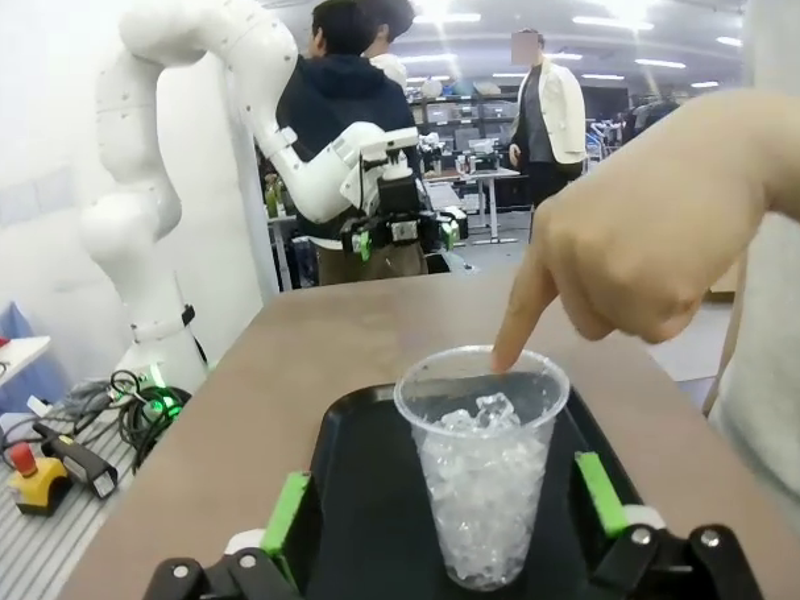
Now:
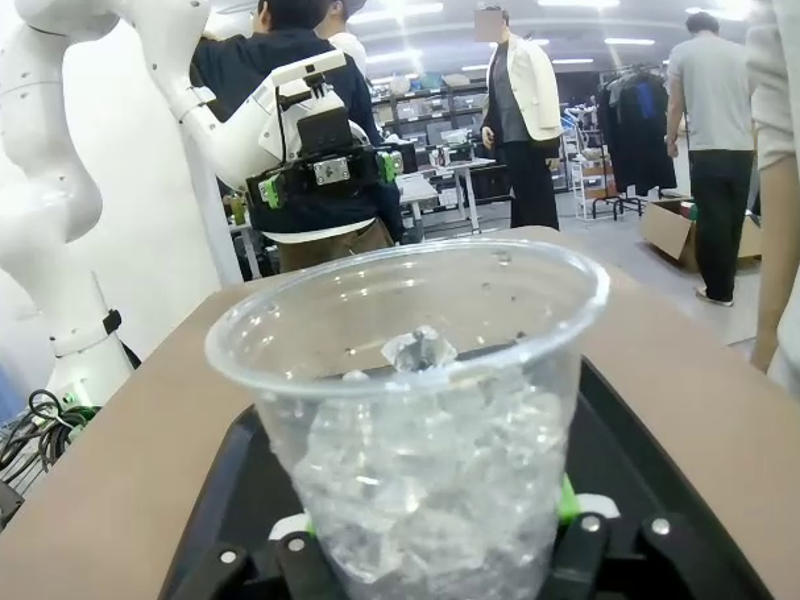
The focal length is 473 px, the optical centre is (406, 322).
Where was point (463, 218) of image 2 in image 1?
[483, 224]
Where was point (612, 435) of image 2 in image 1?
[584, 443]
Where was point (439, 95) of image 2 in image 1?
[469, 102]
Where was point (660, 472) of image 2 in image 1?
[610, 468]
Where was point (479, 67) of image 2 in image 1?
[509, 75]
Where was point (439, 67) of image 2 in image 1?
[471, 71]
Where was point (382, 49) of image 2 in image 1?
[419, 51]
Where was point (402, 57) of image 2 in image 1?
[437, 60]
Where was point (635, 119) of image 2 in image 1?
hidden
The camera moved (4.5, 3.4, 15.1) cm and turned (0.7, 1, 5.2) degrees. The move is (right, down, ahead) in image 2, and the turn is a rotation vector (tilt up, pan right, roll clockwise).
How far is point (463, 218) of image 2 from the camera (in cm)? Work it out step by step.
In image 1: (483, 224)
Lens distortion: small
Without the rotation = (483, 224) rotated by (-0.7, -1, -5.2) degrees = (465, 224)
Parallax in y = 224 - 218 = 6 px, too small to triangulate
Depth by eye ~ 508.6 cm
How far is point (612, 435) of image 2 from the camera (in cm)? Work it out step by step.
In image 1: (584, 443)
Lens distortion: too large to triangulate
Depth by eye ~ 26.3 cm
